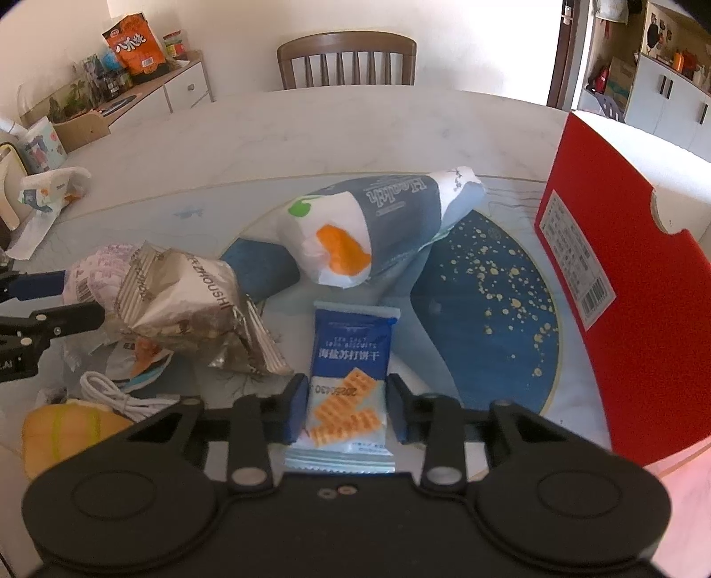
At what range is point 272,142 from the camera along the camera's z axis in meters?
0.35

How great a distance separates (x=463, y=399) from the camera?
0.548ft

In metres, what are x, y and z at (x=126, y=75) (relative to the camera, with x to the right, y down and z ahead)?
(-0.732, -0.752, 0.702)

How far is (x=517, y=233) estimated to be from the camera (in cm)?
24.2

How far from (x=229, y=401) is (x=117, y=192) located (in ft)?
1.13

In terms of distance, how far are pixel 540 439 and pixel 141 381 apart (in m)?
0.19

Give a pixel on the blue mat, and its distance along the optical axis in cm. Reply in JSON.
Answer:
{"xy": [489, 284], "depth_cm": 21.2}

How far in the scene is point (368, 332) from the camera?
0.16m

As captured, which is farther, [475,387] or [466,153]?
[466,153]

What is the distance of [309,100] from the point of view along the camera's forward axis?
0.44 metres

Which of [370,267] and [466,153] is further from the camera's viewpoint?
[466,153]

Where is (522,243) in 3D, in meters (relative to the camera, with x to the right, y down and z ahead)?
(0.138, -0.048, 0.235)

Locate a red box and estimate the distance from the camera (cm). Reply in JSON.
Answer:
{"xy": [622, 276], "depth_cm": 13.8}

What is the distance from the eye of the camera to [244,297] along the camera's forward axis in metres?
0.20

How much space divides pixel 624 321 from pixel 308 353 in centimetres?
18.6

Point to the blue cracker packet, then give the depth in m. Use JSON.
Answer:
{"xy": [349, 369], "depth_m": 0.149}

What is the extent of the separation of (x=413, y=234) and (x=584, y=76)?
316.9cm

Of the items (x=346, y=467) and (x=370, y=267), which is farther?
(x=370, y=267)

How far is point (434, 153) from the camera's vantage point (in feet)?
1.05

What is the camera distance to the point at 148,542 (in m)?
0.03
